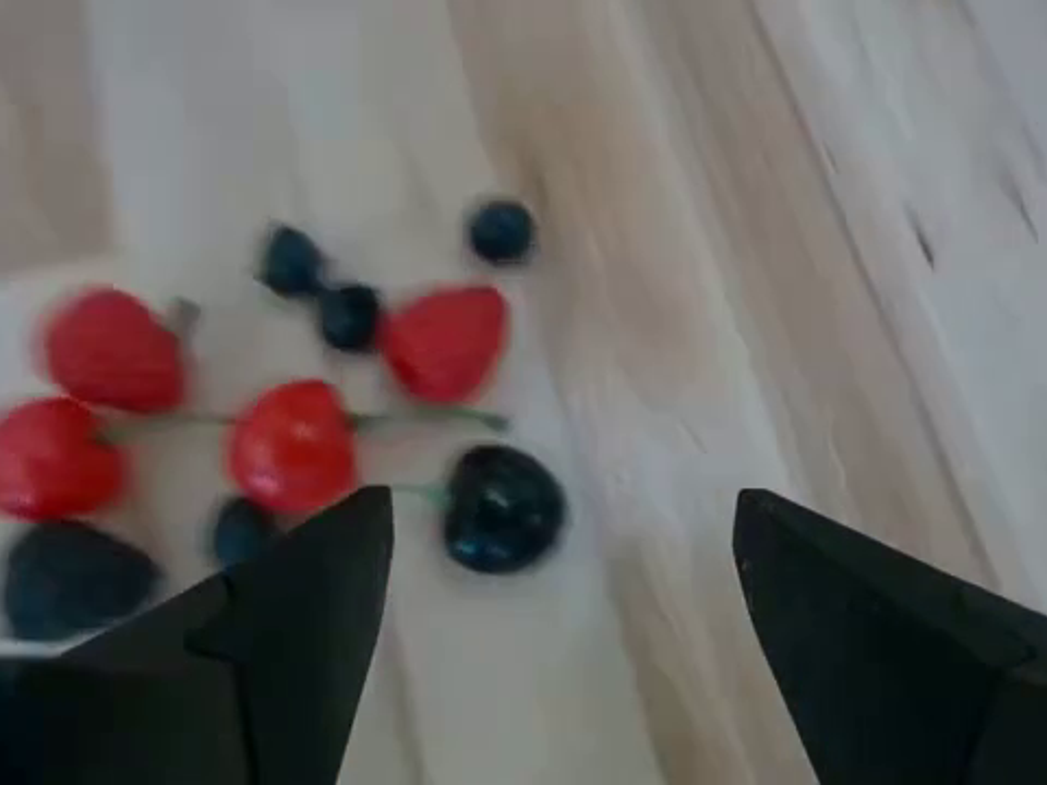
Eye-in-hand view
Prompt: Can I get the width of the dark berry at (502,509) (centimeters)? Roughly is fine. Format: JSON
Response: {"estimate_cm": 2}

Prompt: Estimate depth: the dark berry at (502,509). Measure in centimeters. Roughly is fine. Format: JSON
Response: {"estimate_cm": 13}

